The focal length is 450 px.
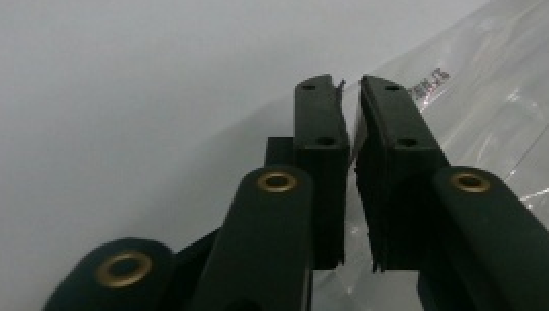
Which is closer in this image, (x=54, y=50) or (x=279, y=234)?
(x=279, y=234)

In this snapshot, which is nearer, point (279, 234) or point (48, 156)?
point (279, 234)

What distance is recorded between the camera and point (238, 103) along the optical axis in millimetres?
117

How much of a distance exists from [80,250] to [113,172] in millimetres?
18

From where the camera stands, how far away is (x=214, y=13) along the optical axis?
129mm

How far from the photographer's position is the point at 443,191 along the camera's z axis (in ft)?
0.233

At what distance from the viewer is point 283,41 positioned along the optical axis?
12.8cm

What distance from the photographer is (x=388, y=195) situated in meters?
0.080

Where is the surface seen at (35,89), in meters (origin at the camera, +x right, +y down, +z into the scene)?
(-0.057, -0.016, 0.111)

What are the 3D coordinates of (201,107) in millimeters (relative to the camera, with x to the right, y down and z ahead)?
(-18, -12, 115)

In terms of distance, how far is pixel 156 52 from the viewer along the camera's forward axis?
0.120m

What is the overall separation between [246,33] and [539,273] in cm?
9.8

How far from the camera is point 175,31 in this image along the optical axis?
0.124m

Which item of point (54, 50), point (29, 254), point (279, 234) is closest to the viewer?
point (279, 234)

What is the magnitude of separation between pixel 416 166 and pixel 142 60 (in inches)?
3.04

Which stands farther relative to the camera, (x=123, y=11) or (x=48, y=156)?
(x=123, y=11)

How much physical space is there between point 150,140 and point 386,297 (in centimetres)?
6.6

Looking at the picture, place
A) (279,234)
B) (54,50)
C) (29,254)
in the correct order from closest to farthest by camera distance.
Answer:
(279,234)
(29,254)
(54,50)

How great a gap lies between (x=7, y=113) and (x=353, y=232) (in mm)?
83

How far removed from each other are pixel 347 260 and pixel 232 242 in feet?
0.130

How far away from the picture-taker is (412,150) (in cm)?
7.7

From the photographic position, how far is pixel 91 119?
0.109 meters

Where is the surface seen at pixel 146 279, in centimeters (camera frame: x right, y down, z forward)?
(-1.6, 1.6, 6.0)
